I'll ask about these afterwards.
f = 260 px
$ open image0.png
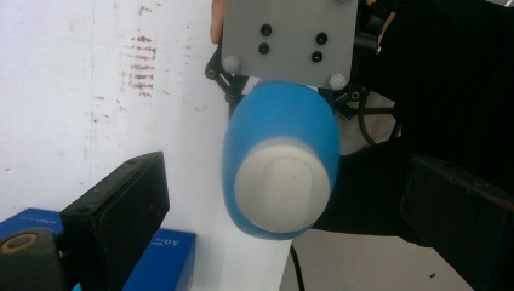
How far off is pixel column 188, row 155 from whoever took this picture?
14.1 in or so.
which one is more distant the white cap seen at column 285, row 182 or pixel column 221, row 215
Pixel column 221, row 215 is farther.
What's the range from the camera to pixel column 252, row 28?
4.8 in, roughly.
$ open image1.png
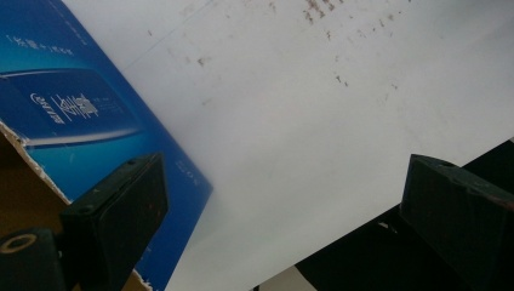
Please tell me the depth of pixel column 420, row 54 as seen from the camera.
Estimated at 10.6 in.
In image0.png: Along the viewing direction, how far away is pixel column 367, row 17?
Around 5.2 in.
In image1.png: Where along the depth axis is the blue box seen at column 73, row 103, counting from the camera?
It's 7.1 in away.
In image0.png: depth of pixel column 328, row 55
4.8 in from the camera.
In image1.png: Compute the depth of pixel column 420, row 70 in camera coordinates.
It's 10.8 in away.
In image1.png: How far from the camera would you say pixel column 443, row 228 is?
The depth is 2.9 in.
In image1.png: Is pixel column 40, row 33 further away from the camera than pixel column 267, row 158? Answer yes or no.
no
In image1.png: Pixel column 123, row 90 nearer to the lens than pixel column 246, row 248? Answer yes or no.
yes
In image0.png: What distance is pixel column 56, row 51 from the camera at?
Somewhere near 12.8 in.
